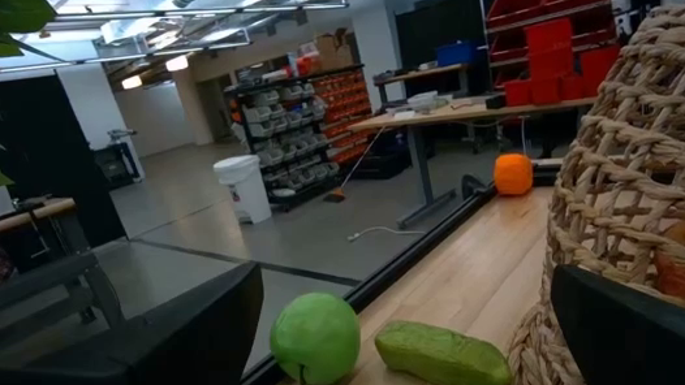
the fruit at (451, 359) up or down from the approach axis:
down
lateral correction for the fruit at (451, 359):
right
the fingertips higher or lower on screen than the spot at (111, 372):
higher
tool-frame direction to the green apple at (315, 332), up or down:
down
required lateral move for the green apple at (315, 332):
left
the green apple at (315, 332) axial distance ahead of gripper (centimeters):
20
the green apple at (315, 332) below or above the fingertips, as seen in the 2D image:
below
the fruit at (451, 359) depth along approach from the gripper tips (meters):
0.17
